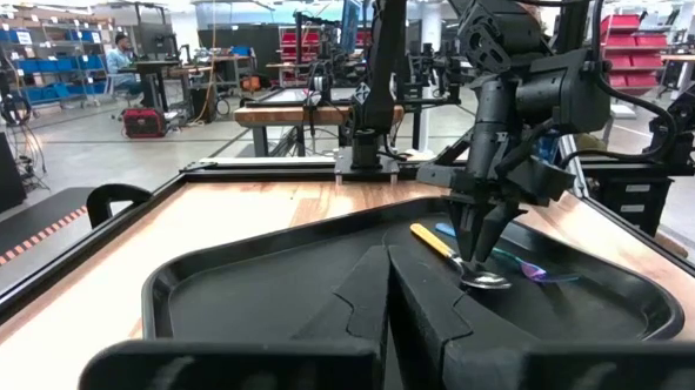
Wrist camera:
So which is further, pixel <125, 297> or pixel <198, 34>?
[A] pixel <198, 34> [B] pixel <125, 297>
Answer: A
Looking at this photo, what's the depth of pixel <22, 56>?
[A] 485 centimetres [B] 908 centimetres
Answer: A
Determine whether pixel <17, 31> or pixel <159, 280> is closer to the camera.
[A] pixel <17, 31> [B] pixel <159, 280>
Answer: B
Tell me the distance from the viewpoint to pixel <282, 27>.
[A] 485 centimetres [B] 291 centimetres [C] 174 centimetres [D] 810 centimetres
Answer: A
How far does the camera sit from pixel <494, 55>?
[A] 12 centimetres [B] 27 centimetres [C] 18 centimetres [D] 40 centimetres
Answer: D
